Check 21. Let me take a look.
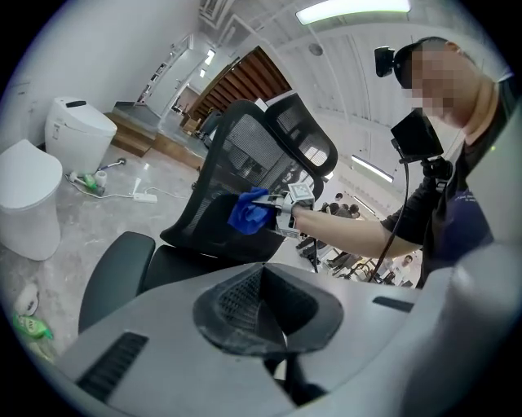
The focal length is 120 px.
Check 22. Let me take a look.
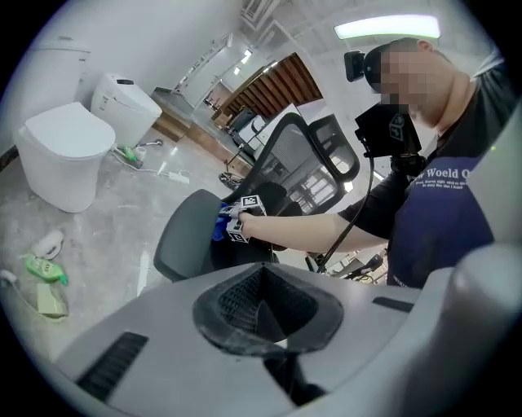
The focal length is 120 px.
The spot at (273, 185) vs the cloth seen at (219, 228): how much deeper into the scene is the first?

4.6in.

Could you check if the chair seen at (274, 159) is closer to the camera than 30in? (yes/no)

Yes.

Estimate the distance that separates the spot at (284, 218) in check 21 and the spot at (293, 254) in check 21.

88.1in.

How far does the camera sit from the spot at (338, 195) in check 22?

24.4in.

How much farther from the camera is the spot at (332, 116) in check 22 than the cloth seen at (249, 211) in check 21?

3.6in.

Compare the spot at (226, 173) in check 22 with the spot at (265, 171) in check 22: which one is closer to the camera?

The spot at (265, 171) in check 22.

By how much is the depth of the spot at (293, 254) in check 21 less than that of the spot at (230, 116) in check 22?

31.3in.

